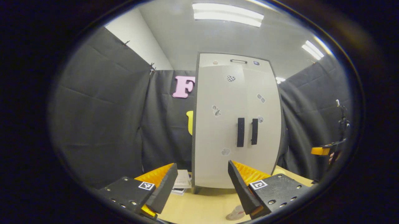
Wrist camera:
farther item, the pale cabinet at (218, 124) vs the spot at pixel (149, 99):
the spot at pixel (149, 99)
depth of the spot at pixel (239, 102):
53.1 cm
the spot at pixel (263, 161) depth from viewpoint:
50.2 cm
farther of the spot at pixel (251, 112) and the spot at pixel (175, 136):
the spot at pixel (175, 136)
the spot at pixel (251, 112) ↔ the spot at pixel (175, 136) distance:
81.0 cm
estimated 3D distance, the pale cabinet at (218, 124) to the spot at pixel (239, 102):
18.6 cm
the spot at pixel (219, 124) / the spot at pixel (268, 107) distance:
36.2 cm
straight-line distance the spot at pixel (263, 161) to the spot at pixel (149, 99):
134.9 cm
